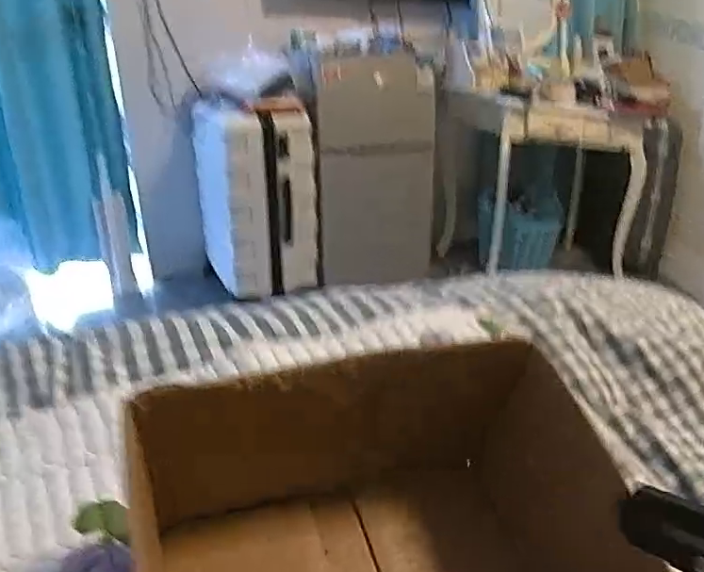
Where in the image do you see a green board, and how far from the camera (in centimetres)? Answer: I don't see a green board.
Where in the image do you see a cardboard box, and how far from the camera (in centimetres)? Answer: 399,394, 29.9 centimeters
